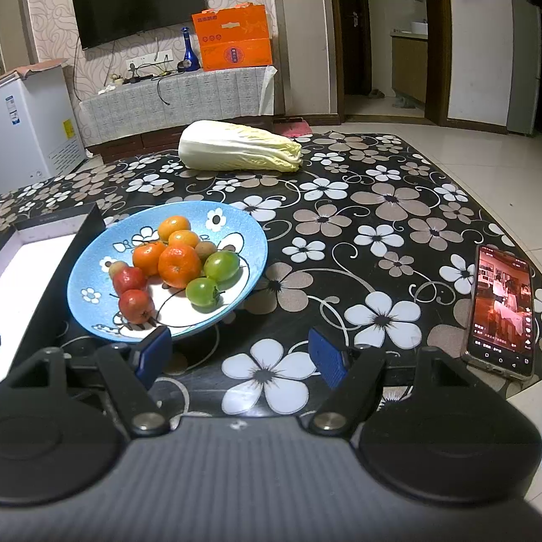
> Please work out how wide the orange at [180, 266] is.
about 0.039 m
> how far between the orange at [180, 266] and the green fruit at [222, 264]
about 0.038 m
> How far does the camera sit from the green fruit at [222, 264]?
about 0.281 m
